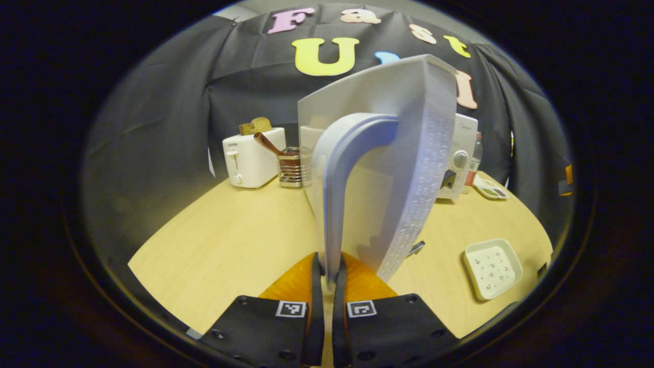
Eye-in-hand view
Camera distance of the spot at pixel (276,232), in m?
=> 0.300 m
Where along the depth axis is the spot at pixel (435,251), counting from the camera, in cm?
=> 23.5 cm
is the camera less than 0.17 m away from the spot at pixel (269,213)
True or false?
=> false
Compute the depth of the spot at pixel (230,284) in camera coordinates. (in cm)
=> 17.1 cm
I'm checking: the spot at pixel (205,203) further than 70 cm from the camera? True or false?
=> false
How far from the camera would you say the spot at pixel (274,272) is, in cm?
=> 21.1 cm
